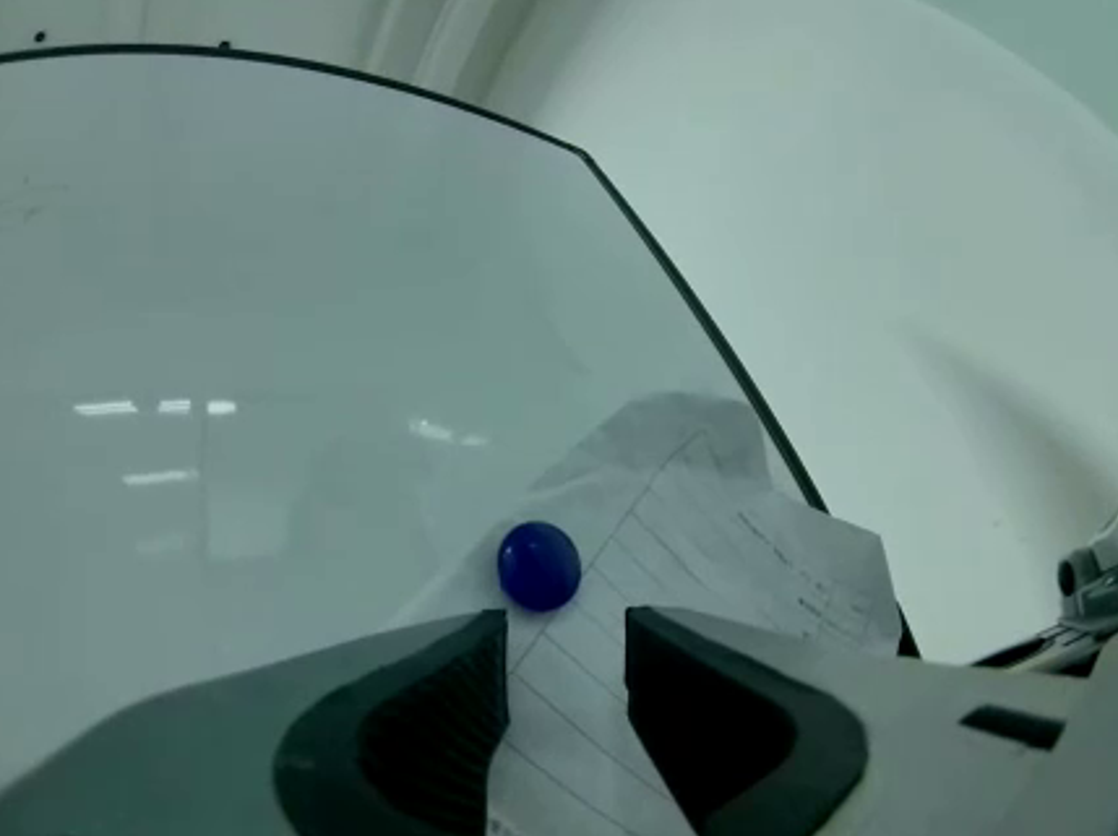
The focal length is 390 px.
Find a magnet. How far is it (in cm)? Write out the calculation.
Location: (540, 566)
Opposite edges: (538, 522), (538, 613)
Size in the image = 613 - 522 = 91 px
True size ~ 2.9 cm
Depth = focal length * true size / size in the image = 390 * 2.9 / 91 = 12.4 cm
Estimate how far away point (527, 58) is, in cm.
136.7
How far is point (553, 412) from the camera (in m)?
0.17
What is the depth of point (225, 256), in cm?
12.4
